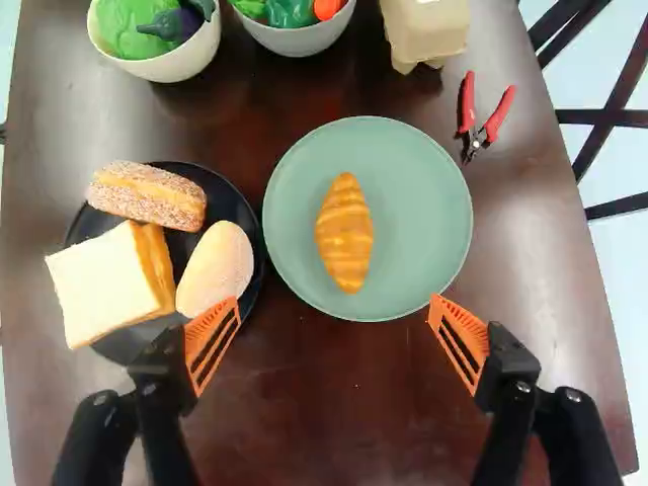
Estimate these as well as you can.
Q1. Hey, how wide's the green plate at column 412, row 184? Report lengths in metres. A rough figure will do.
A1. Approximately 0.26 m.

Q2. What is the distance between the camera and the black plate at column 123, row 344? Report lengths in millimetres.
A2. Estimated at 288 mm.

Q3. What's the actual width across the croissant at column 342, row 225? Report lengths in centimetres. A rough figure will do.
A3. About 6 cm across.

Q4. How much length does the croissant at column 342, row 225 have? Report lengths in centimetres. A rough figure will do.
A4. close to 14 cm

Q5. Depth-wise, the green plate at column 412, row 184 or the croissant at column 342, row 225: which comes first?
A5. The croissant.

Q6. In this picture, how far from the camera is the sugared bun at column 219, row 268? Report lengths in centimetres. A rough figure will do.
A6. Roughly 26 cm from the viewpoint.

